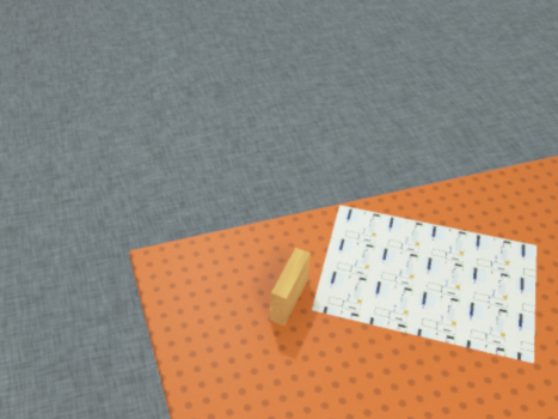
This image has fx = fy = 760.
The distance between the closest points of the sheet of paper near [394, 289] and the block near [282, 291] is 1.7 cm.
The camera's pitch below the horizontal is 47 degrees.
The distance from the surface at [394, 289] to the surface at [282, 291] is 18.5 cm.
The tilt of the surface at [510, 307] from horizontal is 0 degrees.
